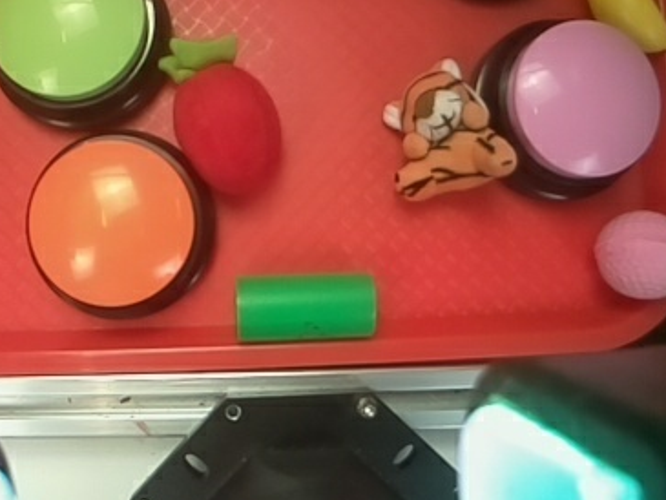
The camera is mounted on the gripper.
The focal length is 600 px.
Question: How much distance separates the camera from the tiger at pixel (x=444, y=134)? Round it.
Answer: The depth is 28 centimetres.

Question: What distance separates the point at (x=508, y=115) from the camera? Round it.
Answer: I'd estimate 28 centimetres.

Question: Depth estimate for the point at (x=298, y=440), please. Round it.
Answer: The depth is 26 centimetres.

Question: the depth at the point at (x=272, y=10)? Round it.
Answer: Around 30 centimetres.

